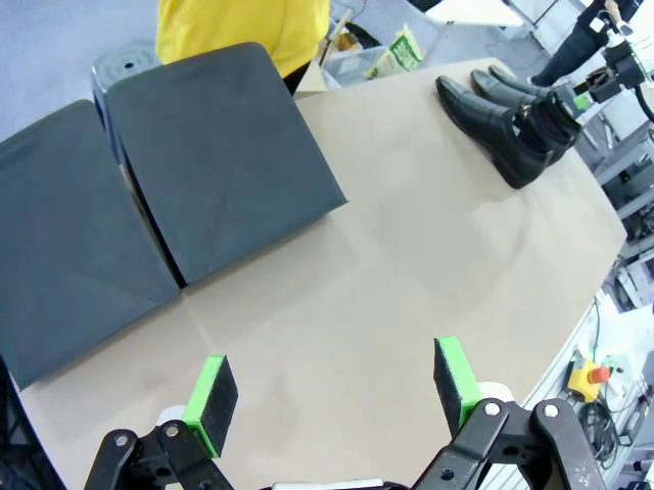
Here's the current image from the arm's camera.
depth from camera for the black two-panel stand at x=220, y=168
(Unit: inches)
About 15.2 in from the camera.
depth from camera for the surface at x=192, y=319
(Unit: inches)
About 15.8 in from the camera.
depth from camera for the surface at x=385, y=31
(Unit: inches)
About 90.6 in from the camera.
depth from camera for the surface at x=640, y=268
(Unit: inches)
About 81.6 in from the camera.
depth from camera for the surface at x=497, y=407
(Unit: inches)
About 3.6 in from the camera.
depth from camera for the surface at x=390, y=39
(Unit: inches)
About 89.4 in from the camera.
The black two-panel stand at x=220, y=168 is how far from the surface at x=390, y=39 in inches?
Looks like 94.3 in.
